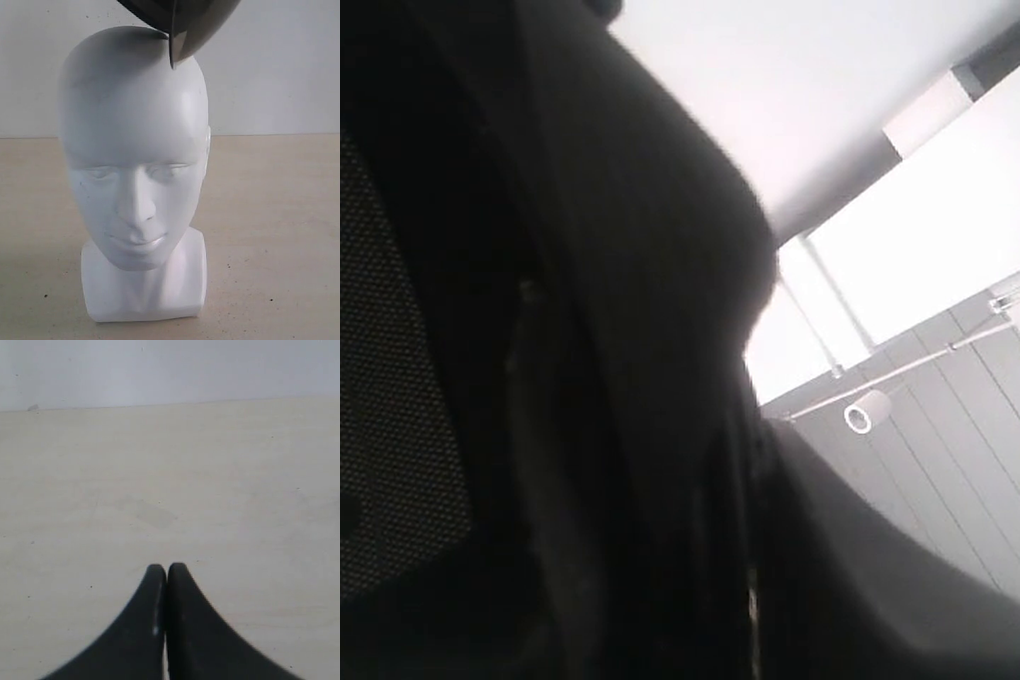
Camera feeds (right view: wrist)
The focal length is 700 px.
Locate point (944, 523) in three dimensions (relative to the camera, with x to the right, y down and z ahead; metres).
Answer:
(1.372, 0.949, 3.661)

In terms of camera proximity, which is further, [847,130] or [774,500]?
[847,130]

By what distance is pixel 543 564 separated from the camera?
0.232 ft

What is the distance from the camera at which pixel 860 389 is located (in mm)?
3613

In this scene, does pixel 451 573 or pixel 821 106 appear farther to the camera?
pixel 821 106

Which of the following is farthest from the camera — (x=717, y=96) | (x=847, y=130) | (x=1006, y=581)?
(x=1006, y=581)

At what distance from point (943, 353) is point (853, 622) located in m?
3.532

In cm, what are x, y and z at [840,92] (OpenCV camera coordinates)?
(50.2, -77.2, 214.3)

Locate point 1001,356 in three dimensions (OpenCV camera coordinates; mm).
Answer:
(1474, 73, 3185)

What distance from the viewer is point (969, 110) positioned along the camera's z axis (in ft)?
7.630

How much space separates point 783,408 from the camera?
388.9 cm

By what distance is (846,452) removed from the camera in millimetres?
3980

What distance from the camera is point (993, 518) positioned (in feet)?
11.342

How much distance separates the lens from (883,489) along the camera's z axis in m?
3.875

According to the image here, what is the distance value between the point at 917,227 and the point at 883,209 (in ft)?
0.547

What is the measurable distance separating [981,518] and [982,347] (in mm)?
892

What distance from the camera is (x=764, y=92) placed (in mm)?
1883

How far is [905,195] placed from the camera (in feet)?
8.608

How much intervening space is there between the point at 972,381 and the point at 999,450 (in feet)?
1.129

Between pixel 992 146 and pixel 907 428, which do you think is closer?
pixel 992 146

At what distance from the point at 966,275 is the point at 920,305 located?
250mm

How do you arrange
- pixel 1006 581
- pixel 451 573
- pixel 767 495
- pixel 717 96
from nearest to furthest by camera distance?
1. pixel 451 573
2. pixel 767 495
3. pixel 717 96
4. pixel 1006 581

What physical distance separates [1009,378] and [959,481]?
0.633 meters
